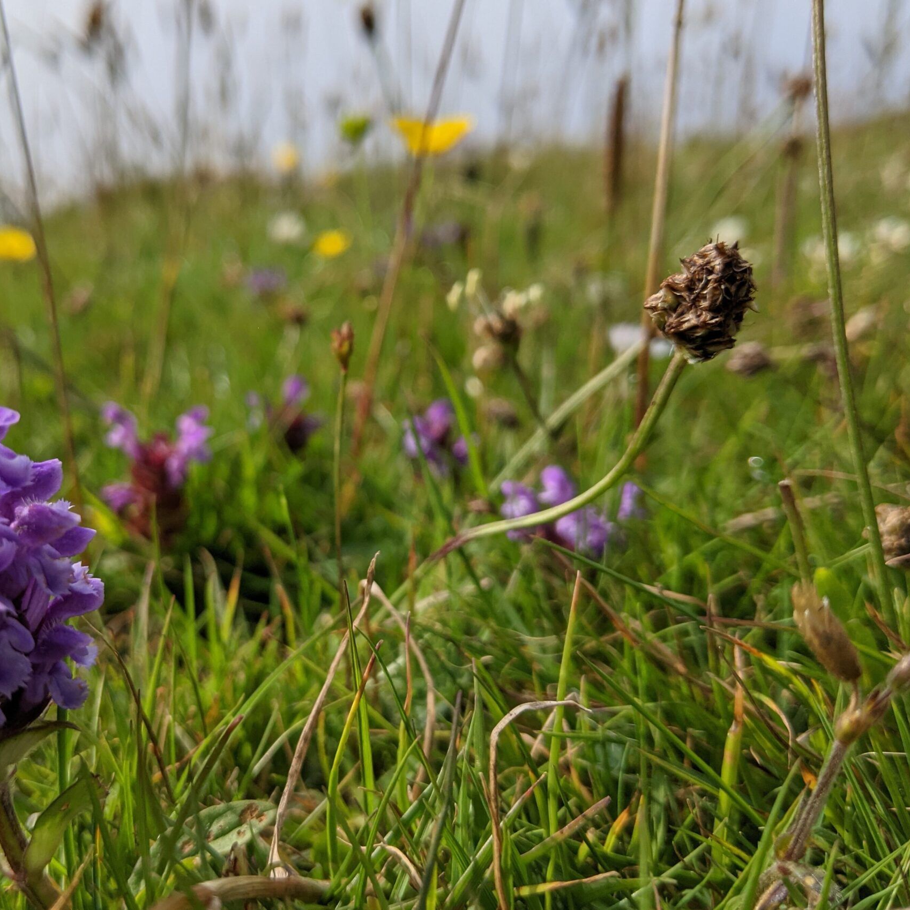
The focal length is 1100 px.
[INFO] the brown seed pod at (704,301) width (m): 0.01
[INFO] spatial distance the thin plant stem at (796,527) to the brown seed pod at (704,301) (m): 0.03
